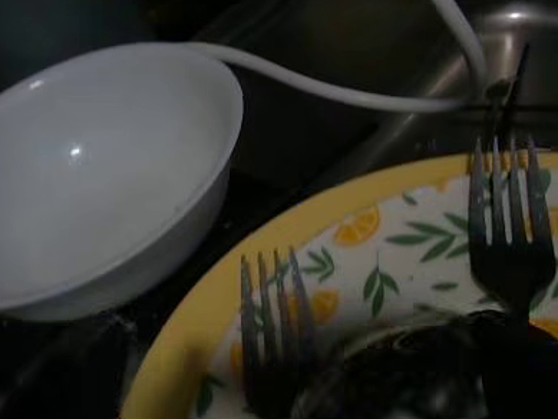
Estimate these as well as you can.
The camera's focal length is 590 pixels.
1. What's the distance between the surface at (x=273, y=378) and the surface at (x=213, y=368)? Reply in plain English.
The distance is about 20 mm.
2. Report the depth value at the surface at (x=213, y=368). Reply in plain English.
About 180 mm.
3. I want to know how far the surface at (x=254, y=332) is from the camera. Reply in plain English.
Somewhere near 185 mm.
